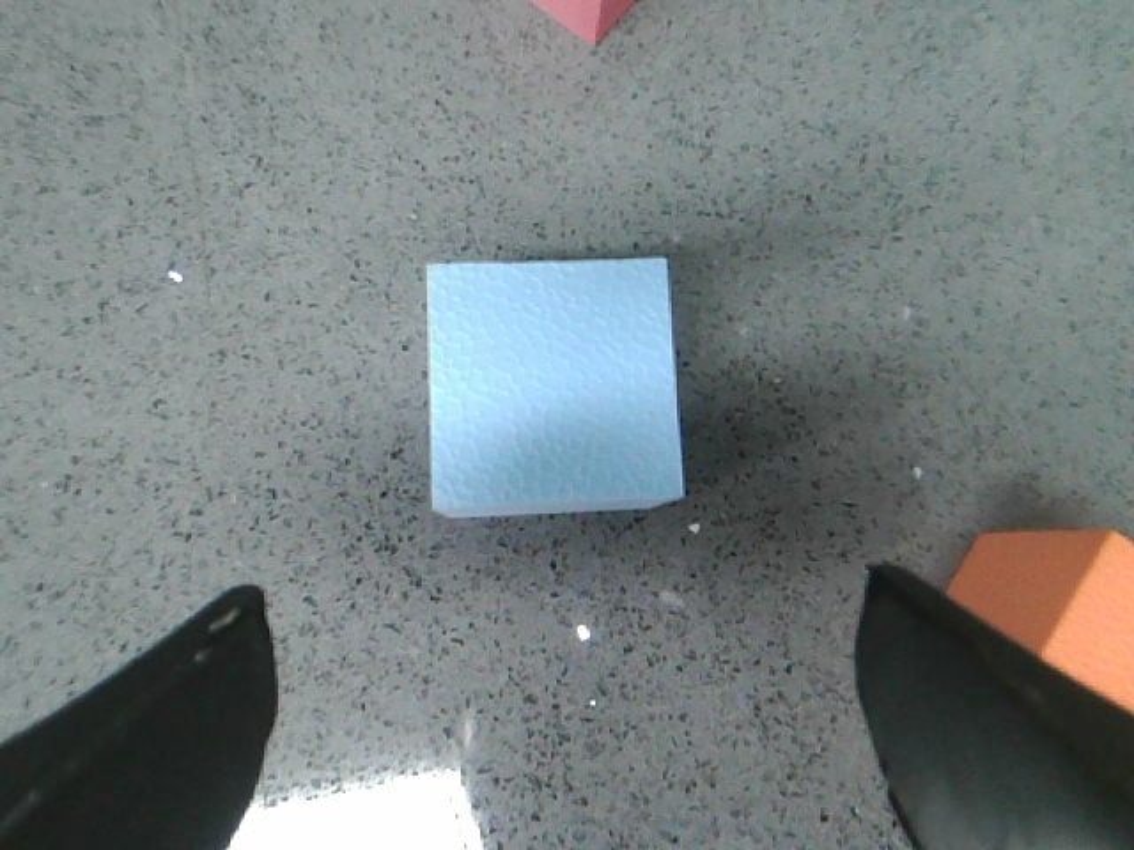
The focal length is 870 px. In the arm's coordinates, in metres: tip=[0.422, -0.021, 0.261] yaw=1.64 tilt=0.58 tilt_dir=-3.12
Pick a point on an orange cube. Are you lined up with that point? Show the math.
Orange cube: at (1049, 590)
Where the gripper would land: (567, 622)
Offset right in the picture: about 0.117 m
Offset up in the picture: about 0.006 m
Picture right, in the arm's axes = (cos(yaw), sin(yaw)) = (cos(1.64), sin(1.64)) = (-0.069, 0.998)
Picture up, in the arm's axes = (-sin(yaw), cos(yaw)) = (-0.998, -0.069)
Move = offset right * picture right + offset up * picture up = 0.117 * (-0.069, 0.998) + 0.006 * (-0.998, -0.069) = (-0.014, 0.116) m
Goal = tip + move = (0.422, -0.021) + (-0.014, 0.116) = (0.408, 0.095) m
Length of the move = sqrt((-0.014)^2 + 0.116^2) = 0.117 m
Lined up (within 0.02 m)? 0.117 >= 0.02, so no
